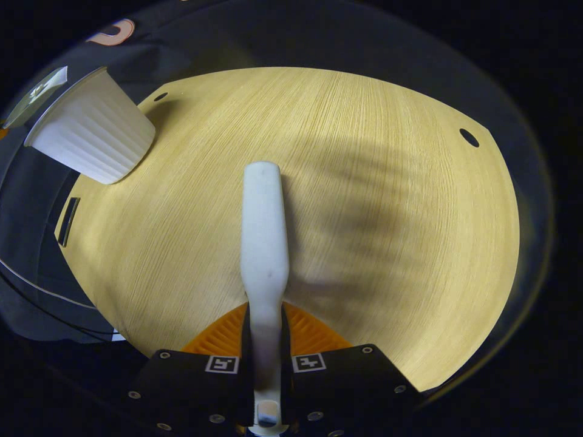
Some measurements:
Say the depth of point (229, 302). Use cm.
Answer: roughly 15.7 centimetres
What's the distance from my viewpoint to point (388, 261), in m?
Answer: roughly 0.160 metres
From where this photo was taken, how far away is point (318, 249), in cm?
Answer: roughly 16.8 centimetres
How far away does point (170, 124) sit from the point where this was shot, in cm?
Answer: roughly 24.6 centimetres
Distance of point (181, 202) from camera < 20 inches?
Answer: yep
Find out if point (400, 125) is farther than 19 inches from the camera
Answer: nope
